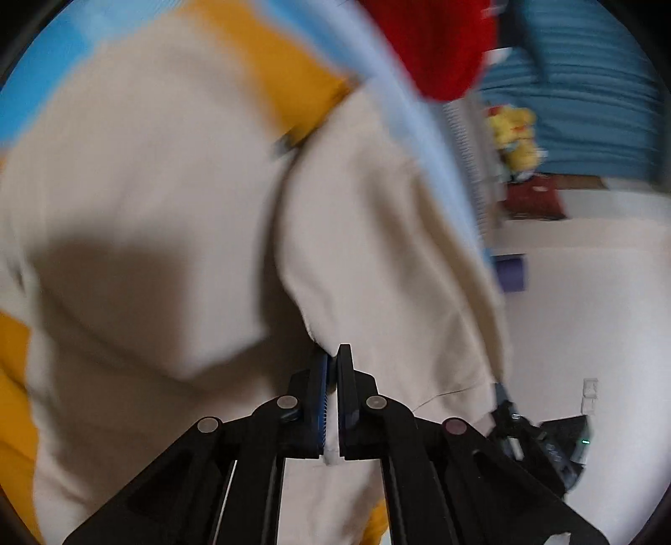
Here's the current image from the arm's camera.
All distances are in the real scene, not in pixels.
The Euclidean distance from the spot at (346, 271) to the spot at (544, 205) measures 1357 millimeters.
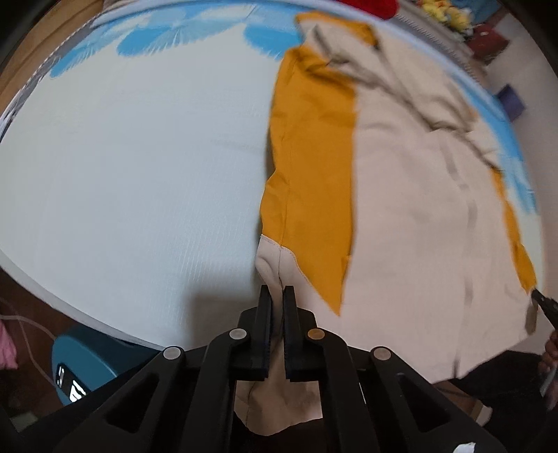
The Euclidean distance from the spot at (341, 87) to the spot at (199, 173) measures 214 millimeters.
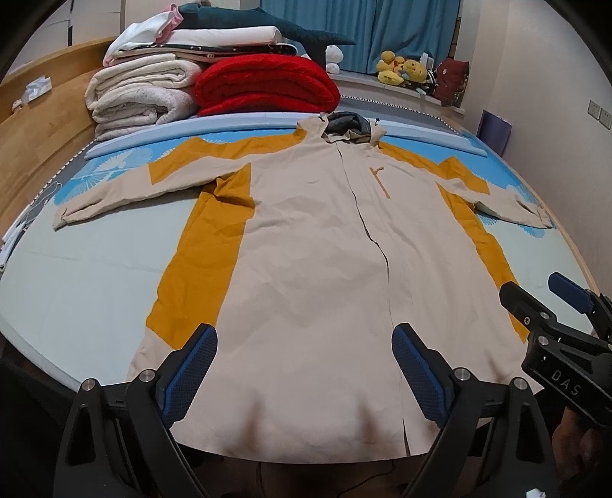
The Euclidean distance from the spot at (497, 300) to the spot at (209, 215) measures 512 millimeters.
